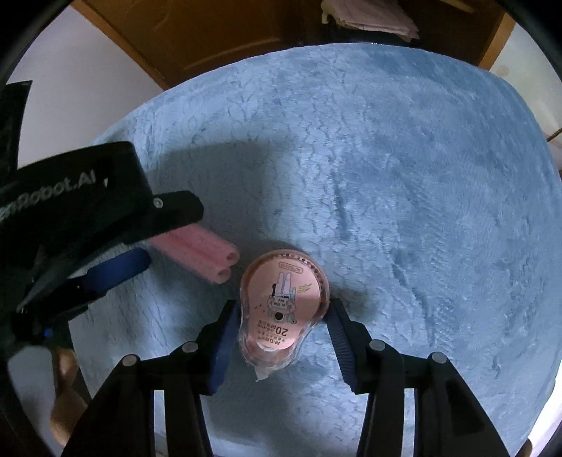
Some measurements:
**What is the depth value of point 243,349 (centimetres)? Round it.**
The camera is 11cm from point 243,349.

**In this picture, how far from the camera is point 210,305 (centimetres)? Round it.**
Looks like 13cm.

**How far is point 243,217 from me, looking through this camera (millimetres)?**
Looks like 125mm.

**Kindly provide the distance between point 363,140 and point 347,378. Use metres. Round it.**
That's roughly 0.13m.

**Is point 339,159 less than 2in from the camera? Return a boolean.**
False

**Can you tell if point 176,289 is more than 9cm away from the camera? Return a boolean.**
True

